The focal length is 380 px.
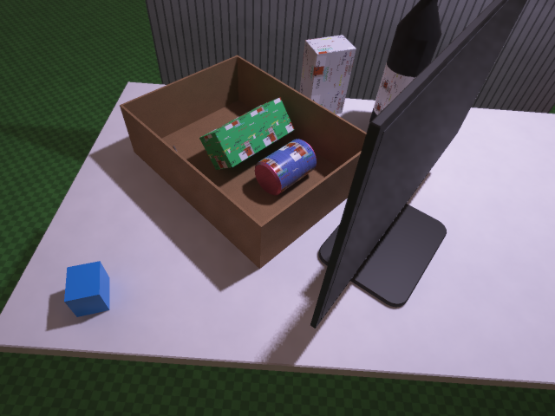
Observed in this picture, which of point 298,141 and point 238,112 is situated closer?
point 298,141

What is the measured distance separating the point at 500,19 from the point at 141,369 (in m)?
1.336

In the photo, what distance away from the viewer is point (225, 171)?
79.9 centimetres

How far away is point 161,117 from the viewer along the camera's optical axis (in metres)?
0.820

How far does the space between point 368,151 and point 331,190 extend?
0.426 metres

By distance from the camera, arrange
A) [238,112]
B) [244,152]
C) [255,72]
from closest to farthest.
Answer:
[244,152] < [255,72] < [238,112]

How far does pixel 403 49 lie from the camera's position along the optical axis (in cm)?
75.9

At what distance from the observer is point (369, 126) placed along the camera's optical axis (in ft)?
0.807

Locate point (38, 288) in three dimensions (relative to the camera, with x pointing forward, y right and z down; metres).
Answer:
(0.611, -0.384, 0.129)

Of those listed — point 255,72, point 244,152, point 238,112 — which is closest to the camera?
point 244,152

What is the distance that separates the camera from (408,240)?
699 mm

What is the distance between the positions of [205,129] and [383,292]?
535 mm

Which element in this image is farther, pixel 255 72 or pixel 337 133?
pixel 255 72

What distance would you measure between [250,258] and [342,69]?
0.484m

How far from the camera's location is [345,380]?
128.9 centimetres

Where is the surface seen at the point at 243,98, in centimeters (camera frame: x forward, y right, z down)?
(94.5, -8.5, -27.3)

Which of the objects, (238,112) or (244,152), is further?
(238,112)

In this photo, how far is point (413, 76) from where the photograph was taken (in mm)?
791

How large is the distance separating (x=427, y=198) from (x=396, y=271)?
211 mm

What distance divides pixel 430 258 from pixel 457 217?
0.442ft

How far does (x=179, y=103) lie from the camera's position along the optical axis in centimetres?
83.4

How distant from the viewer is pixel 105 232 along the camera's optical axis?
2.253ft

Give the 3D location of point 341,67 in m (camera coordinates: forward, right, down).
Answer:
(0.849, 0.142, -0.315)
